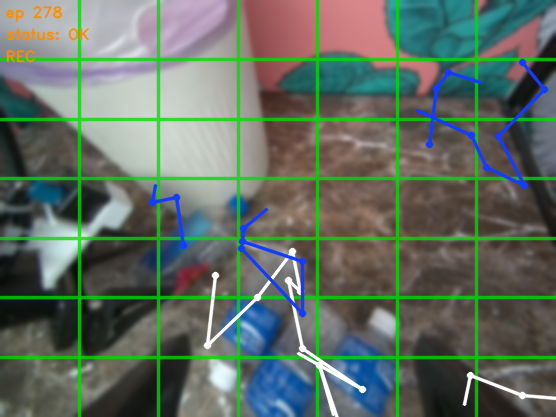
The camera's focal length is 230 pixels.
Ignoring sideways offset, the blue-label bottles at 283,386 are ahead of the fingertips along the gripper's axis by seven centimetres.
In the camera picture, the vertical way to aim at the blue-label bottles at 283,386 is down.
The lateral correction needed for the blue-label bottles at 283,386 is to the left.
